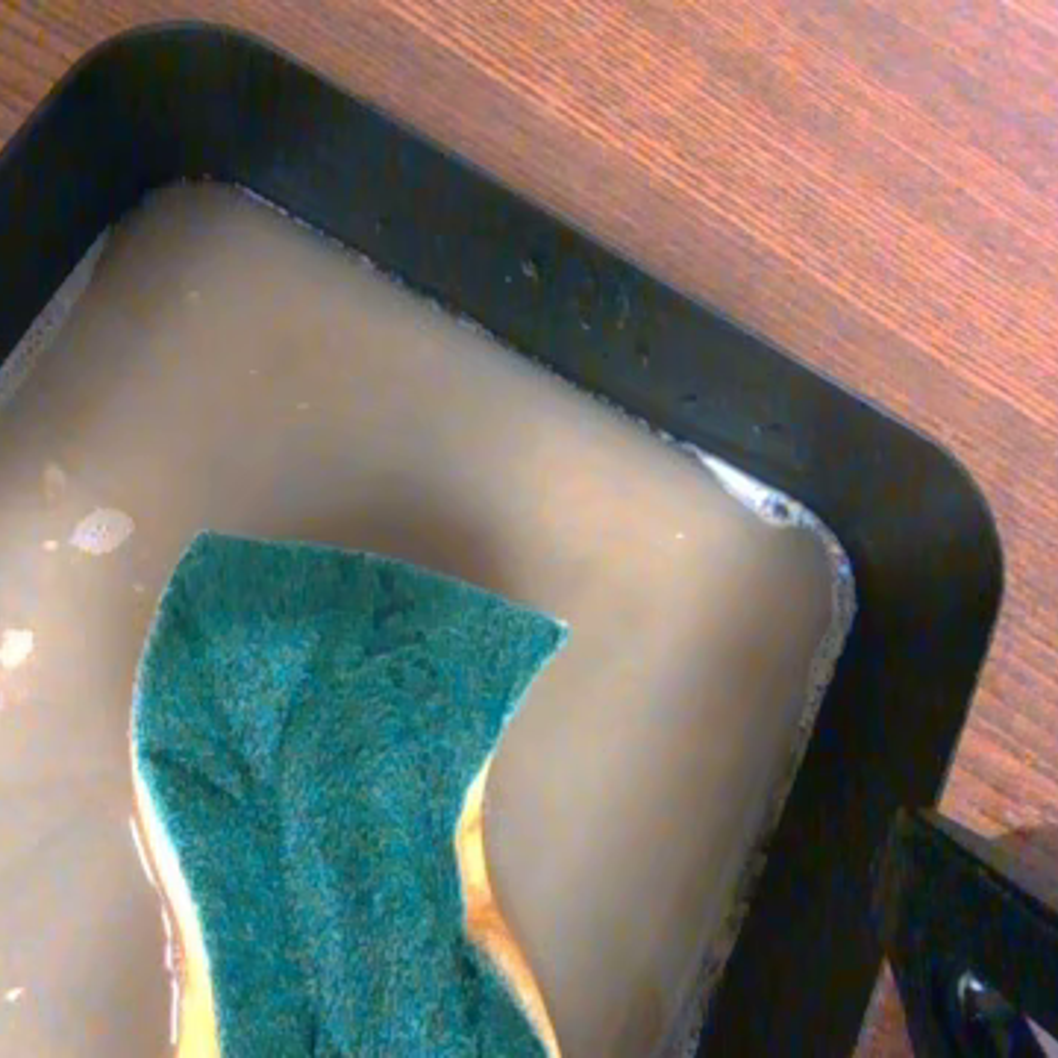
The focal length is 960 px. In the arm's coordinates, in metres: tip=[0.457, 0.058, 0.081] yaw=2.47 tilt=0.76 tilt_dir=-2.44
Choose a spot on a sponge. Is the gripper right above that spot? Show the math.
Sponge: at (339, 665)
Where the gripper would land: (341, 847)
Gap right in the picture ~ -0.002 m
Gap up in the picture ~ 0.028 m
Picture right, in the arm's axes = (cos(yaw), sin(yaw)) = (cos(2.47), sin(2.47)) = (-0.783, 0.622)
Picture up, in the arm's axes = (-sin(yaw), cos(yaw)) = (-0.622, -0.783)
Move = gap right * picture right + gap up * picture up = -0.002 * (-0.783, 0.622) + 0.028 * (-0.622, -0.783) = (-0.016, -0.023) m
Target = tip + move = (0.457, 0.058) + (-0.016, -0.023) = (0.441, 0.035) m
Length of the move = sqrt((-0.016)**2 + (-0.023)**2) = 0.028 m
Lined up (within 0.02 m)? 0.028 >= 0.02, so no
